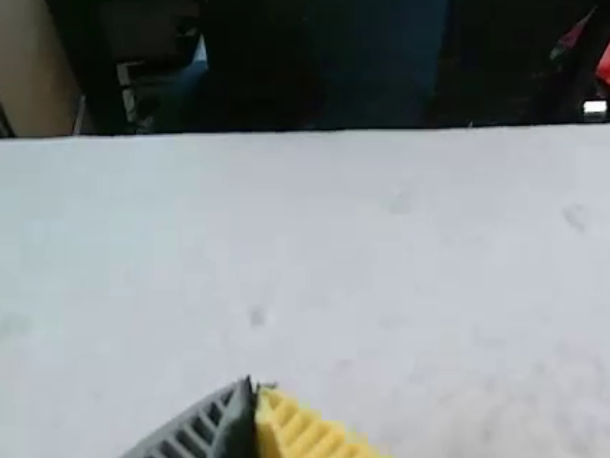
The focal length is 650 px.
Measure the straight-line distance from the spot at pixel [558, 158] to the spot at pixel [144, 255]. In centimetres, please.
30.2 cm
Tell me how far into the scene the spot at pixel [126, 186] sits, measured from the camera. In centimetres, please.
49.5 cm
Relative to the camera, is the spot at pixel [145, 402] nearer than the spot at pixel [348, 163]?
yep
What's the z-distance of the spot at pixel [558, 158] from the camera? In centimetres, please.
48.1 cm
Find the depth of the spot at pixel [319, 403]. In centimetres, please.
31.1 cm
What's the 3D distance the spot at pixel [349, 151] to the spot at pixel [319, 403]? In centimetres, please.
25.1 cm
